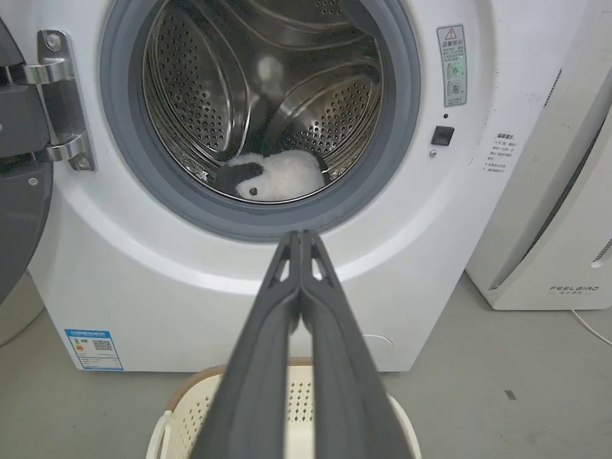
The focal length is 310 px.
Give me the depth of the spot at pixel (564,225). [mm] It's about 644 millimetres away.
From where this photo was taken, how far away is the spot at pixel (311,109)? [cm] Depth: 73.0 centimetres.
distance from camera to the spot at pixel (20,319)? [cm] About 64.0 centimetres from the camera.
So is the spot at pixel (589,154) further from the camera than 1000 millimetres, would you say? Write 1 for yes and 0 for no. 0
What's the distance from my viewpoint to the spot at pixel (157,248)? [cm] 42.8 centimetres from the camera.
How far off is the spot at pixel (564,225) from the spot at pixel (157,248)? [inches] My estimate is 30.7 inches.
